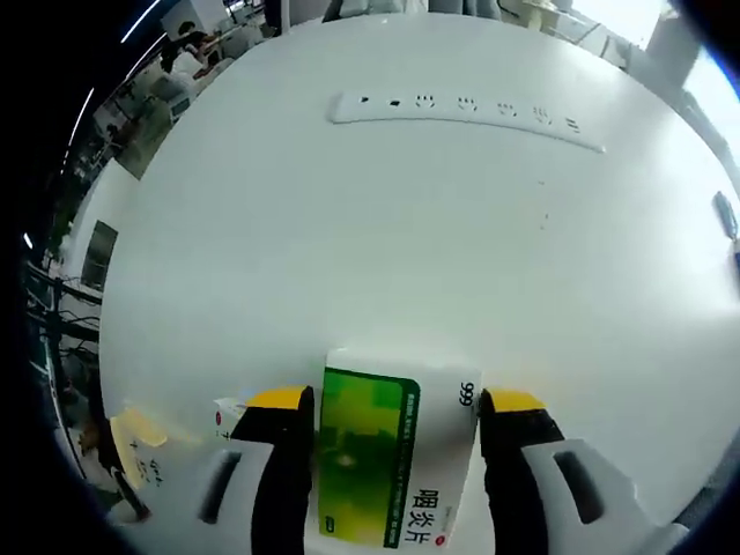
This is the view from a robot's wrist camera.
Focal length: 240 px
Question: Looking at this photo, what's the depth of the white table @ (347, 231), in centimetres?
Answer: 16.5 centimetres.

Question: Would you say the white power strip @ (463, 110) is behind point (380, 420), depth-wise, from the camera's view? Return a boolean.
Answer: True

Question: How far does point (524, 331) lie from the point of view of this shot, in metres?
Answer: 0.138 metres.

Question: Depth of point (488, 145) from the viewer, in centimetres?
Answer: 18.0 centimetres.

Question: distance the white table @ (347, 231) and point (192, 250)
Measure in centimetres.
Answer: 16.5 centimetres.

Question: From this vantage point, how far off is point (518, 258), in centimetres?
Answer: 15.1 centimetres.

